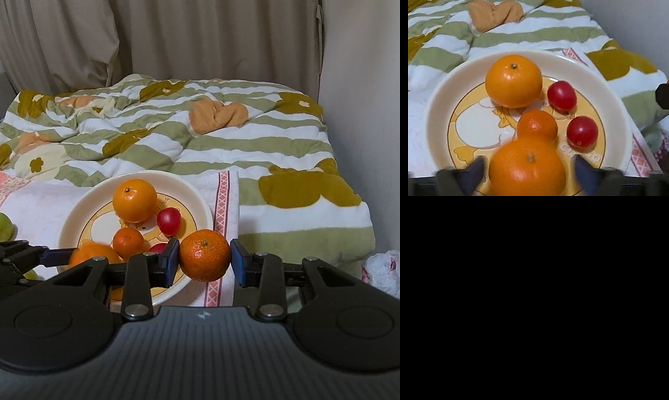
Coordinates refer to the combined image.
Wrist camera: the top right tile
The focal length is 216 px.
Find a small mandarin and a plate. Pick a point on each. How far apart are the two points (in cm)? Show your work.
Small mandarin: at (537, 126), depth ≈ 18.6 cm
Plate: at (435, 112), depth ≈ 19.7 cm
Gap in the image plane ≈ 10.0 cm
Depth gap = 19.7 - 18.6 = 1.1 cm
Straight-line distance = √(gap in the image plane² + depth gap²) = √(10.0² + 1.1²) = 10.1 cm
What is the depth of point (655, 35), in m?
0.669
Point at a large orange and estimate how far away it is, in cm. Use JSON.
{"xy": [527, 176], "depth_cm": 13.6}
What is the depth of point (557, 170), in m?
0.144
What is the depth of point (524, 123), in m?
0.189
